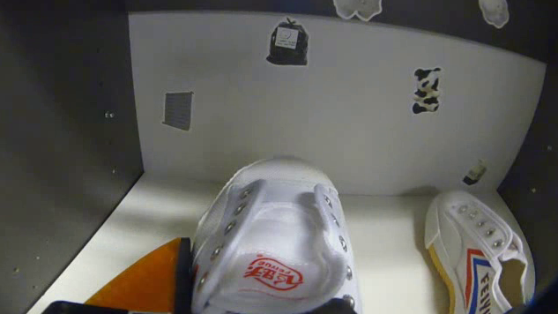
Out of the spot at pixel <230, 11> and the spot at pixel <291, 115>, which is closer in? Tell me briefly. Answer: The spot at pixel <230, 11>, I think.
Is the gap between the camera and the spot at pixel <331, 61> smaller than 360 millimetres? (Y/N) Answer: Y.
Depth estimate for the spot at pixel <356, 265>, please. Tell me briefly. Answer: About 231 millimetres from the camera.
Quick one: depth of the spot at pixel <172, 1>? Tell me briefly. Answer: Approximately 192 millimetres.
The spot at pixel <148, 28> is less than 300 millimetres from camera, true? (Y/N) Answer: Y.
